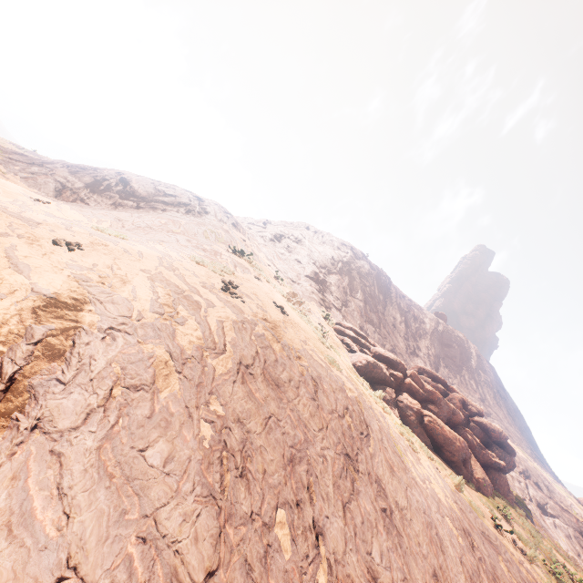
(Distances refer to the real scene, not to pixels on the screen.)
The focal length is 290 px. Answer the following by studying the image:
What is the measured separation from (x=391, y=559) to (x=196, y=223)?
16609mm

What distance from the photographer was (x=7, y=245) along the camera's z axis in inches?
154

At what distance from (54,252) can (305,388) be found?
5.26 meters

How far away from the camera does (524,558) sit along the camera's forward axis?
9.85 metres

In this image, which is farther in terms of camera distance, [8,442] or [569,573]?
[569,573]

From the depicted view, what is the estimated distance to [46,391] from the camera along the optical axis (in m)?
2.79

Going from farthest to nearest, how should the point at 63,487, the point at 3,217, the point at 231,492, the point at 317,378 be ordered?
1. the point at 317,378
2. the point at 3,217
3. the point at 231,492
4. the point at 63,487

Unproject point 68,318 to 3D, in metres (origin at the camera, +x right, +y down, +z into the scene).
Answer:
(-2.70, 0.33, 3.54)

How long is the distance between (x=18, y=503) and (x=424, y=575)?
682 cm

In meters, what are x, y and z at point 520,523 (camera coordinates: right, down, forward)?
(11.15, 11.28, 14.19)

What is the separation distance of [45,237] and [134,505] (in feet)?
14.6

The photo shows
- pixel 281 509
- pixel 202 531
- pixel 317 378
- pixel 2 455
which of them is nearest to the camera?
pixel 2 455

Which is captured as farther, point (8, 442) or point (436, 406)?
point (436, 406)

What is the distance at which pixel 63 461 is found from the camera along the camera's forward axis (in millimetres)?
2559

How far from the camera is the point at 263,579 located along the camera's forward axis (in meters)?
3.27

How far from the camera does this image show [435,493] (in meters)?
8.20

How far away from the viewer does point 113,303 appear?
4.31m

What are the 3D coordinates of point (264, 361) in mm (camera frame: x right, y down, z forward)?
(-570, 1477, 6180)

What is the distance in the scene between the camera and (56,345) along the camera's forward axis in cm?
316

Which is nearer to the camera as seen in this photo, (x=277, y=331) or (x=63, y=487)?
(x=63, y=487)

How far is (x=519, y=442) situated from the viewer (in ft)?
152

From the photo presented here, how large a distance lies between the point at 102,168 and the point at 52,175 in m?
4.42

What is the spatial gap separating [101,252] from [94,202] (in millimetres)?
17304
